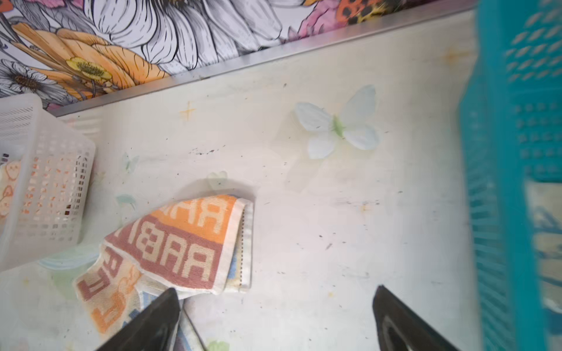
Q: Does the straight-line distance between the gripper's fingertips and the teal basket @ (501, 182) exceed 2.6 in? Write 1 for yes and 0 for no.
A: 1
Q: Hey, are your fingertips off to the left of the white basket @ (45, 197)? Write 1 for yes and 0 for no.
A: 0
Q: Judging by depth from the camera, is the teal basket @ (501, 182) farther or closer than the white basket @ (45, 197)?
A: closer
